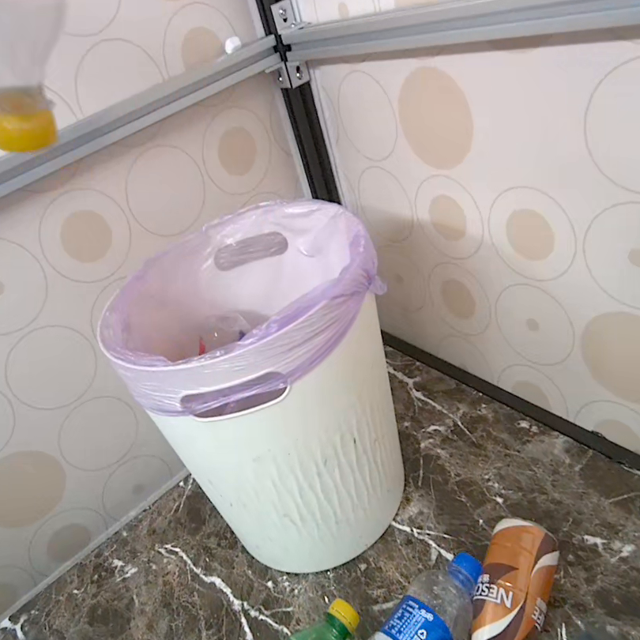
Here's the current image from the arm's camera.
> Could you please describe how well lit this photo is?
Fairly bright and clear
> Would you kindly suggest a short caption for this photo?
Lined bin beside discarded drink containers
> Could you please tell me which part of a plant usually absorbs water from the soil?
The roots
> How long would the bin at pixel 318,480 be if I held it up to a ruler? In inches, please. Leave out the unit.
14.6
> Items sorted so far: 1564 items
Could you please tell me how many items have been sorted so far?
1564 items
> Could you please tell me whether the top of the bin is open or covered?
The top of the bin is open.
